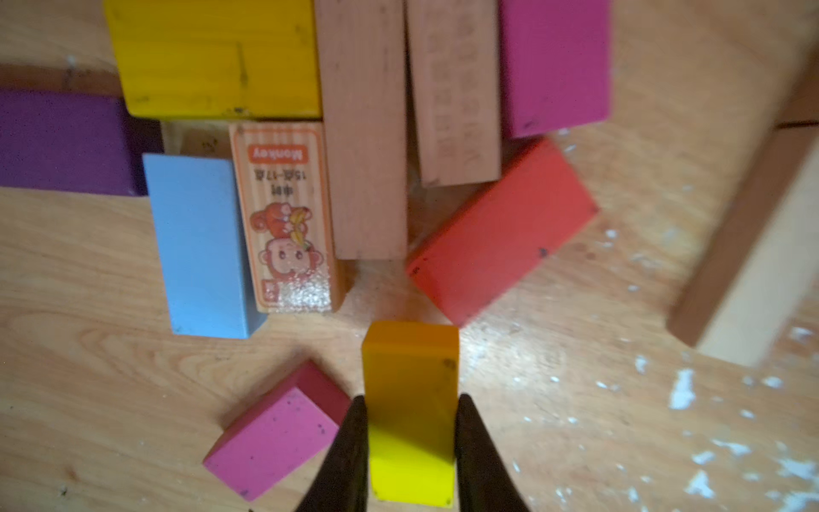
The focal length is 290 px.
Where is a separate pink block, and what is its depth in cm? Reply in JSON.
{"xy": [275, 440], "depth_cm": 11.9}
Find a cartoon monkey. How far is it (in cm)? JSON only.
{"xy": [286, 221], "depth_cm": 9.5}
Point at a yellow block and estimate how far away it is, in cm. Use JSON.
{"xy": [410, 354], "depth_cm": 7.9}
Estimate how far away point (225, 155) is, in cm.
10.4
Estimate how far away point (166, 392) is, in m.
0.131
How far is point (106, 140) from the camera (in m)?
0.090
